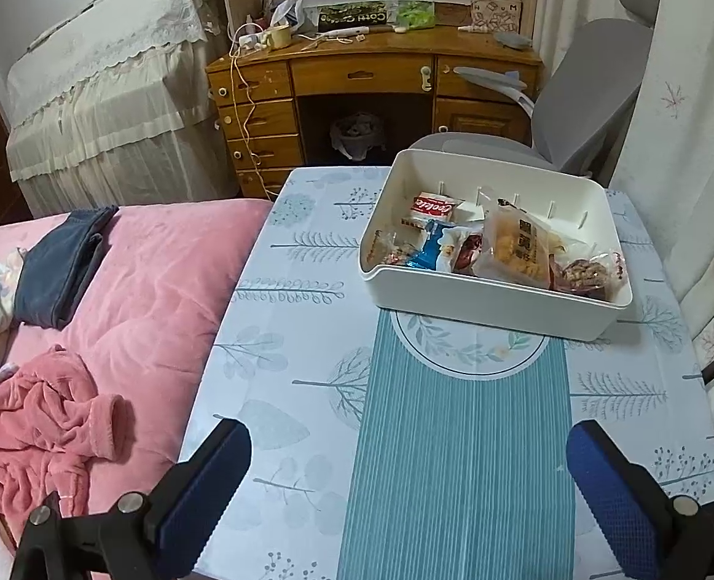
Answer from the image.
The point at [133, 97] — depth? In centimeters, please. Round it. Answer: Estimated at 114 centimeters.
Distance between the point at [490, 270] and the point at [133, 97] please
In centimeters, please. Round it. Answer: approx 147 centimeters
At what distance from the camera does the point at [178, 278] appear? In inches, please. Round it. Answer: The depth is 28 inches.
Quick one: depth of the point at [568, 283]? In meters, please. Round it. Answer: The point at [568, 283] sits about 0.37 meters away.
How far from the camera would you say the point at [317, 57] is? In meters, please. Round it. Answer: Maybe 1.08 meters.
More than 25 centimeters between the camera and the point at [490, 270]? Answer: yes
